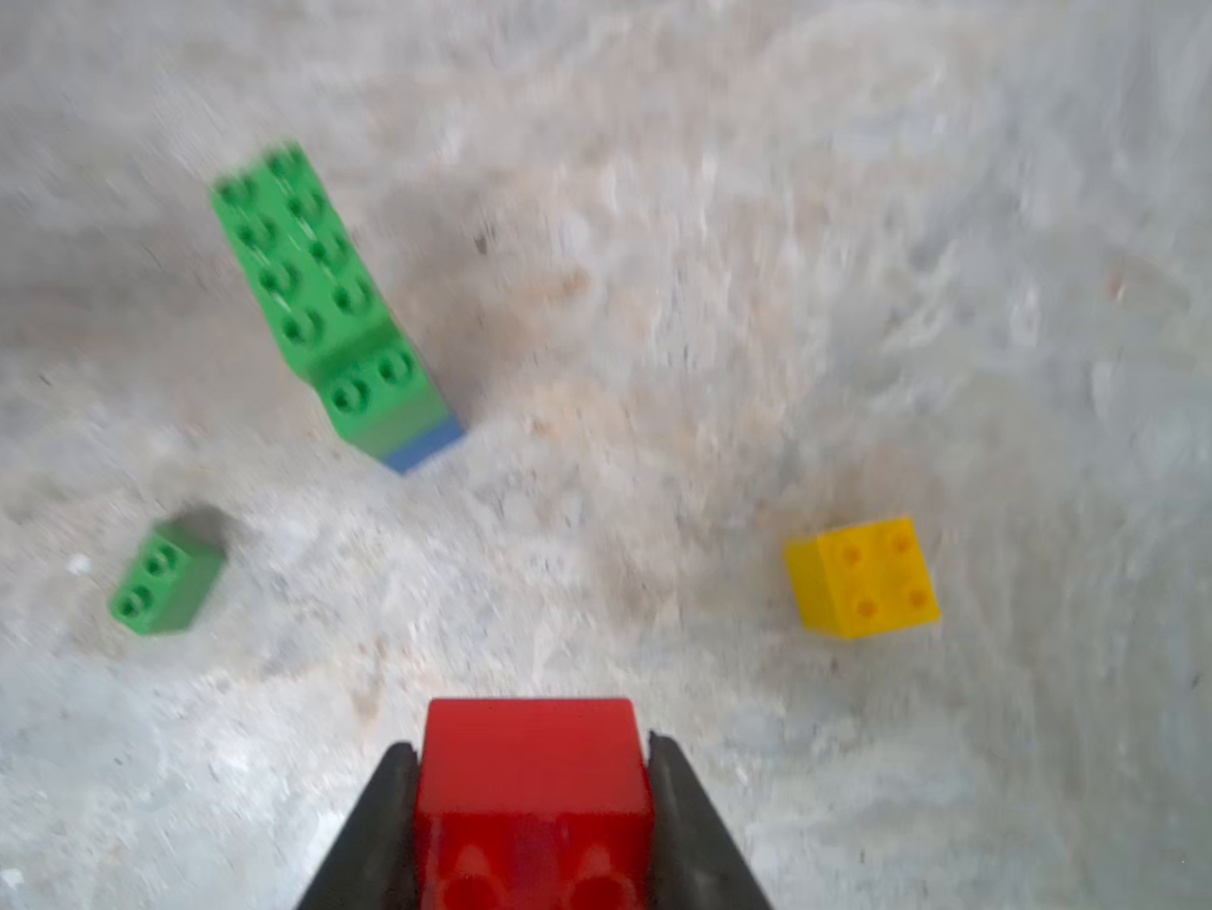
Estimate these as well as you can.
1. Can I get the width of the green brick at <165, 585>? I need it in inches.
1.2
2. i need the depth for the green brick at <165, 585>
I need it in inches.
9.5
